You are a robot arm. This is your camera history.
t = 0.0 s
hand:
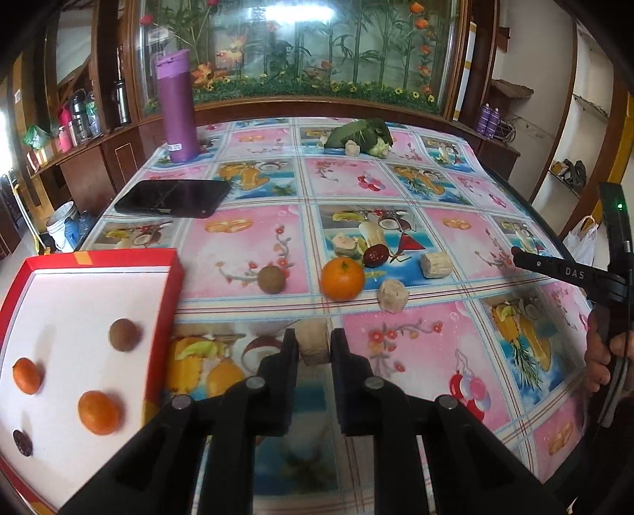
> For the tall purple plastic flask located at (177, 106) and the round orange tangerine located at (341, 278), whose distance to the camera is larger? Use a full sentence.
Depth comparison of the tall purple plastic flask located at (177, 106) and the round orange tangerine located at (341, 278): the farther is the tall purple plastic flask.
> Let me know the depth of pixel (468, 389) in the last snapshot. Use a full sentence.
The camera is separated from pixel (468, 389) in the last snapshot by 0.145 meters.
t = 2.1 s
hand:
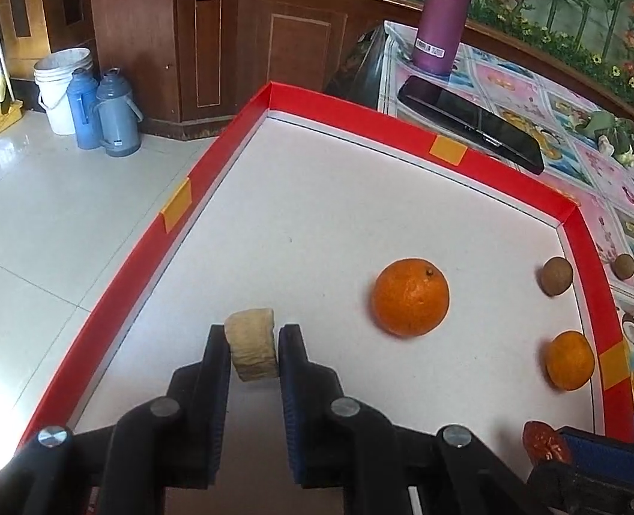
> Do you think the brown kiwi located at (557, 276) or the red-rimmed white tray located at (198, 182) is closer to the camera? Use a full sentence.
Weighing the brown kiwi located at (557, 276) against the red-rimmed white tray located at (198, 182) for camera distance, the nearer is the red-rimmed white tray.
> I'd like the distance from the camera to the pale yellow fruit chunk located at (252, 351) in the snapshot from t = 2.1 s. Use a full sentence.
In camera coordinates, the pale yellow fruit chunk located at (252, 351) in the snapshot from t = 2.1 s has a depth of 0.107 meters.
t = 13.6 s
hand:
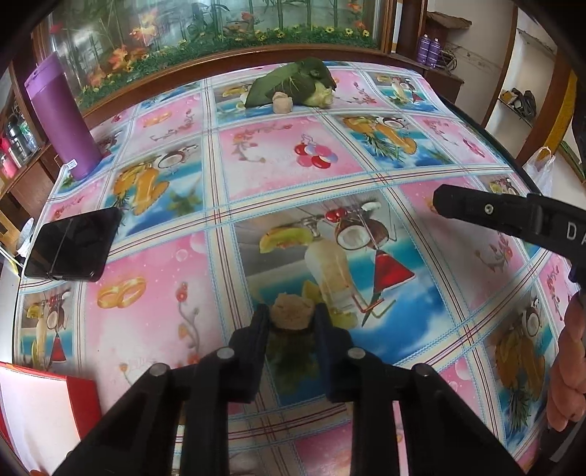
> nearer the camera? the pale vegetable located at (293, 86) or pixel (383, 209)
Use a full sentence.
Of the pale vegetable located at (293, 86) and pixel (383, 209), the lower depth value goes to pixel (383, 209).
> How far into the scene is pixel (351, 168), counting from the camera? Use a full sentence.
Relative to the camera, pixel (351, 168) sits at a depth of 0.195 meters.
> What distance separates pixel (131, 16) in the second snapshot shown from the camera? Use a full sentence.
Looking through the camera, pixel (131, 16) in the second snapshot shown is about 1.065 meters away.
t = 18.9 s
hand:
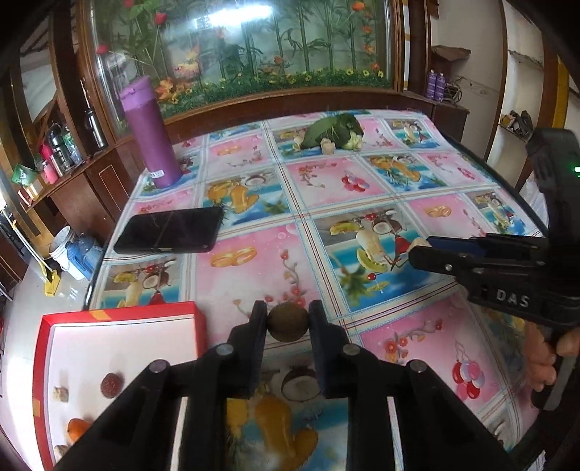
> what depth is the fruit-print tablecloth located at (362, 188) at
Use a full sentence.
The photo places the fruit-print tablecloth located at (362, 188) at a depth of 0.313 meters.
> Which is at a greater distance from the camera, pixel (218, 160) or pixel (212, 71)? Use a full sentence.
As for pixel (218, 160) and pixel (212, 71), the farther away is pixel (212, 71).
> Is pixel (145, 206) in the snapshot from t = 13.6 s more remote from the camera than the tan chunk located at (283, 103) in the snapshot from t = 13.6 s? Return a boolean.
False
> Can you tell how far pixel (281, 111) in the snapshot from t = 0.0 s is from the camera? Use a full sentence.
Relative to the camera, pixel (281, 111) in the snapshot from t = 0.0 s sits at a depth of 1.020 meters.
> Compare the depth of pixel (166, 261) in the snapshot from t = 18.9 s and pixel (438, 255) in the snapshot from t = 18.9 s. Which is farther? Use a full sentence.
Comparing pixel (438, 255) in the snapshot from t = 18.9 s and pixel (166, 261) in the snapshot from t = 18.9 s, the more distant object is pixel (166, 261) in the snapshot from t = 18.9 s.
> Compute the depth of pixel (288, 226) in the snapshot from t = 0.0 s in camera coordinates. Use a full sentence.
The camera is separated from pixel (288, 226) in the snapshot from t = 0.0 s by 0.256 meters.
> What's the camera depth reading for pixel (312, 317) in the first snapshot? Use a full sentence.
The camera is separated from pixel (312, 317) in the first snapshot by 0.186 meters.
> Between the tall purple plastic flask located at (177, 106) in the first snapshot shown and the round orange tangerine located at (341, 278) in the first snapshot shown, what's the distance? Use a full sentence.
A string stretched from the tall purple plastic flask located at (177, 106) in the first snapshot shown to the round orange tangerine located at (341, 278) in the first snapshot shown would measure 0.411 meters.
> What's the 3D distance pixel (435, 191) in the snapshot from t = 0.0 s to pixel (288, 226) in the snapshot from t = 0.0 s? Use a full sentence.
As the crow flies, pixel (435, 191) in the snapshot from t = 0.0 s to pixel (288, 226) in the snapshot from t = 0.0 s is 0.258 meters.
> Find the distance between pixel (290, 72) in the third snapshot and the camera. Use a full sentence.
Along the camera's viewing axis, pixel (290, 72) in the third snapshot is 0.242 meters out.
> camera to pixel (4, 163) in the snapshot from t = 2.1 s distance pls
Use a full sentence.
Pixel (4, 163) in the snapshot from t = 2.1 s sits 1.224 meters from the camera.
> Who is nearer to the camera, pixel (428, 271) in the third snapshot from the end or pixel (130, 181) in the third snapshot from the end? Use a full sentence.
Looking at pixel (428, 271) in the third snapshot from the end and pixel (130, 181) in the third snapshot from the end, the camera sits closer to pixel (428, 271) in the third snapshot from the end.
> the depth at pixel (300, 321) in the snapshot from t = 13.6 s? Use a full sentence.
Measured from the camera, pixel (300, 321) in the snapshot from t = 13.6 s is 0.115 meters away.
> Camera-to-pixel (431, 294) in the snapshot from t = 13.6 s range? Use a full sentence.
From where the picture was taken, pixel (431, 294) in the snapshot from t = 13.6 s is about 0.132 meters away.
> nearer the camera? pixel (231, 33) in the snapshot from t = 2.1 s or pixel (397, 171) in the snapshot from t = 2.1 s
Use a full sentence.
From the camera's viewpoint, the closer of pixel (231, 33) in the snapshot from t = 2.1 s and pixel (397, 171) in the snapshot from t = 2.1 s is pixel (397, 171) in the snapshot from t = 2.1 s.
